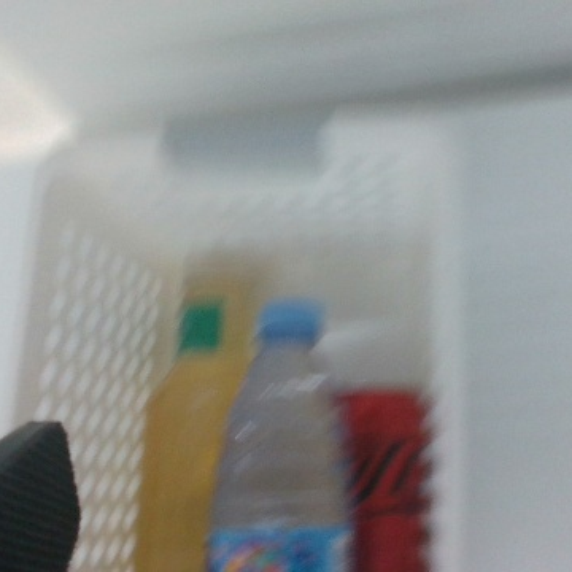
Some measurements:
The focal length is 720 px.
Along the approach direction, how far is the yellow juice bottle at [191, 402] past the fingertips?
22 cm

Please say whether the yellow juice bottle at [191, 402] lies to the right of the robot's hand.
no

